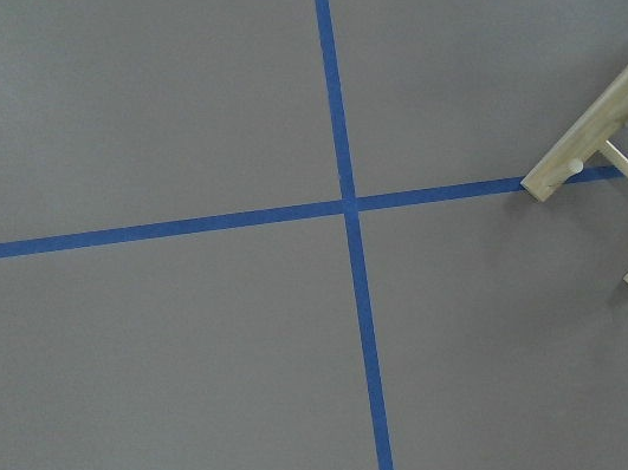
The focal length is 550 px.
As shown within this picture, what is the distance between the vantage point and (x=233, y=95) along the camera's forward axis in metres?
0.39

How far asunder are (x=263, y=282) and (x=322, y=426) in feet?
0.35

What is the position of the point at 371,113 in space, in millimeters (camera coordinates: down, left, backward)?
(-85, -41, -386)

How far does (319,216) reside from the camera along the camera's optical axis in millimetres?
380

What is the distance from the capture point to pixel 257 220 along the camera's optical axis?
14.96 inches

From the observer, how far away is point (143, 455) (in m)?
0.36

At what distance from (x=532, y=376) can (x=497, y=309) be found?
0.169ft

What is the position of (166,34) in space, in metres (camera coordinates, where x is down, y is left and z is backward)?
(-0.139, 0.102, -0.390)

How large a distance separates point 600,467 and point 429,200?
21.9 centimetres

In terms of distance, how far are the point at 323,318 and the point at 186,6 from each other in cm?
23.7

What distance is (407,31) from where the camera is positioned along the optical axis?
0.39 m

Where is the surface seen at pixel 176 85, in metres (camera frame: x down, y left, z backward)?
(-0.103, 0.094, -0.387)

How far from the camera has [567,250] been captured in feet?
1.24

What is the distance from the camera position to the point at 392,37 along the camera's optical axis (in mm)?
391

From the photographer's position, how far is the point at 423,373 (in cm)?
37.2

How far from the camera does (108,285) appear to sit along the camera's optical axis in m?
0.38

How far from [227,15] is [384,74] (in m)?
0.12

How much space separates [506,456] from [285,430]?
0.15 m
